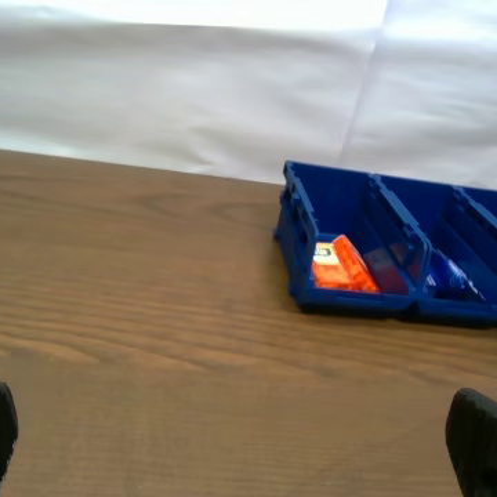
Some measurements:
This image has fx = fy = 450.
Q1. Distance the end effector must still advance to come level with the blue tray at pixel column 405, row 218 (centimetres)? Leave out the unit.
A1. 30.5

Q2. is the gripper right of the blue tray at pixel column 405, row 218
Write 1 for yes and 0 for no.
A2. 0

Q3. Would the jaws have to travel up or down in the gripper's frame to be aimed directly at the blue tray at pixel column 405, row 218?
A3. down

